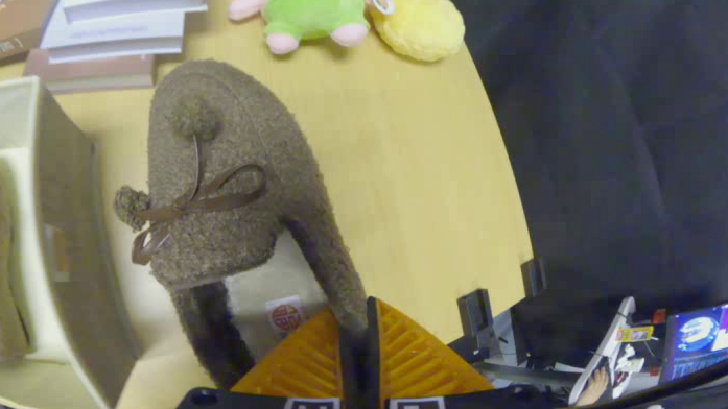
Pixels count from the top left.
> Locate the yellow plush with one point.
<419, 20>
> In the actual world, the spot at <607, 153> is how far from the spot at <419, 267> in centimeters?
78.5
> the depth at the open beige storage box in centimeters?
21.1
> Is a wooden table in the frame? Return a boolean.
true
